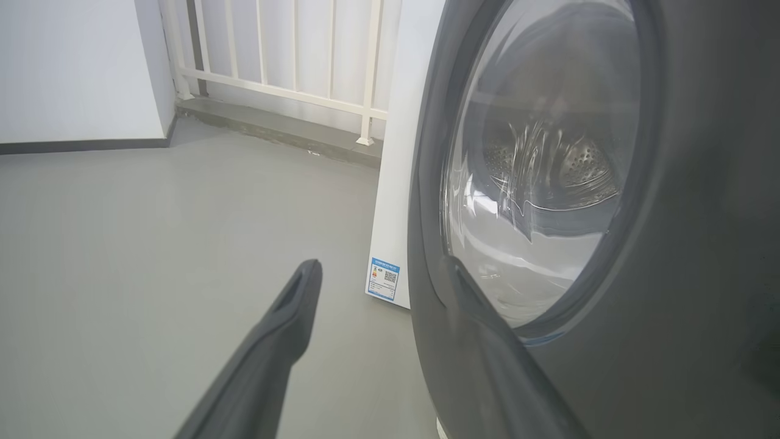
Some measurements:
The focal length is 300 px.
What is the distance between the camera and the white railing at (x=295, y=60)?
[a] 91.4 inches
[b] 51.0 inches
b
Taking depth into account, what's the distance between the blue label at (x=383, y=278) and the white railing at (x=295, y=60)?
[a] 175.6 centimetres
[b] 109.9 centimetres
b
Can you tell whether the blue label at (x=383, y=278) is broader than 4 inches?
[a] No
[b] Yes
a
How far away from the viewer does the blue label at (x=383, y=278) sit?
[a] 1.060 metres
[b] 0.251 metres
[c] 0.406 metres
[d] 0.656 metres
d
